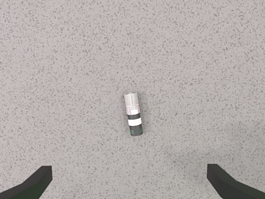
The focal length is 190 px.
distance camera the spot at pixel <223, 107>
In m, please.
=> 0.327
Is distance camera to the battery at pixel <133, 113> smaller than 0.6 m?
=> yes
